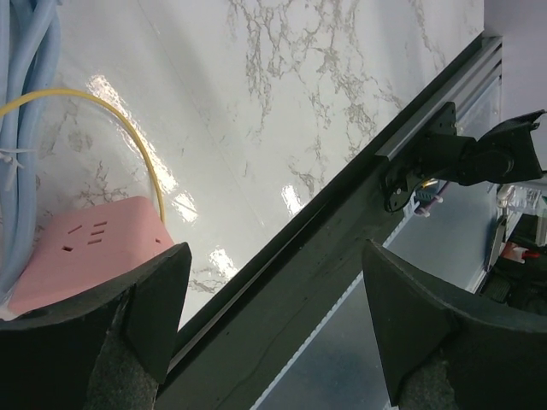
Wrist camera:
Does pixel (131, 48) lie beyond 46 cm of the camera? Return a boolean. false
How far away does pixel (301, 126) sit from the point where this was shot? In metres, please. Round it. 0.32
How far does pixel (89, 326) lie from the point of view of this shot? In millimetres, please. 69
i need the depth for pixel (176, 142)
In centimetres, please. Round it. 24
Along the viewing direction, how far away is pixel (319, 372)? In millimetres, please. 445
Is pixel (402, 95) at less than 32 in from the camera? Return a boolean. true
